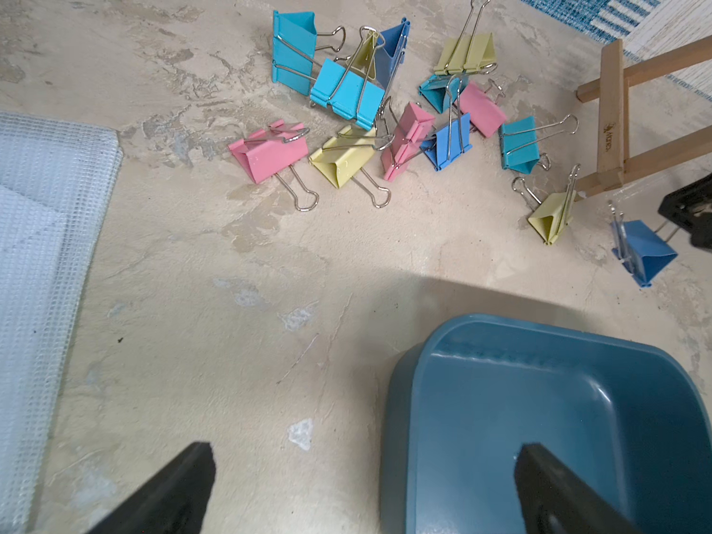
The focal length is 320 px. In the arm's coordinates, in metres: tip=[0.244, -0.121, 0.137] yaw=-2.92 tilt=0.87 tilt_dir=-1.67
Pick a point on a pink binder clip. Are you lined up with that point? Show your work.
Pink binder clip: at (486, 115)
Spot straight below the gripper: (303, 426)
Gap right in the picture ≈ 0.159 m
Gap up in the picture ≈ 0.261 m
Picture right, in the arm's axes = (cos(yaw), sin(yaw)) = (cos(-2.92), sin(-2.92)) = (-0.976, -0.220)
Picture up, in the arm's axes = (-sin(yaw), cos(yaw)) = (0.220, -0.976)
Move = gap right · picture right + gap up · picture up = 0.159 · (-0.976, -0.220) + 0.261 · (0.220, -0.976) = (-0.098, -0.290) m
Goal = tip + move = (0.244, -0.121) + (-0.098, -0.290) = (0.146, -0.411) m
Length of the move = √((-0.098)² + (-0.290)²) = 0.306 m
Lined up (within 0.02 m)? 0.306 ≥ 0.02, so no
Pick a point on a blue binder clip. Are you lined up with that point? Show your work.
Blue binder clip: at (296, 34)
Spot straight below the gripper: (303, 426)
Gap right in the picture ≈ -0.029 m
Gap up in the picture ≈ 0.250 m
Picture right, in the arm's axes = (cos(yaw), sin(yaw)) = (cos(-2.92), sin(-2.92)) = (-0.976, -0.220)
Picture up, in the arm's axes = (-sin(yaw), cos(yaw)) = (0.220, -0.976)
Move = gap right · picture right + gap up · picture up = -0.029 · (-0.976, -0.220) + 0.250 · (0.220, -0.976) = (0.083, -0.238) m
Goal = tip + move = (0.244, -0.121) + (0.083, -0.238) = (0.327, -0.359) m
Length of the move = √(0.083² + (-0.238)²) = 0.252 m
Lined up (within 0.02 m)? 0.252 ≥ 0.02, so no
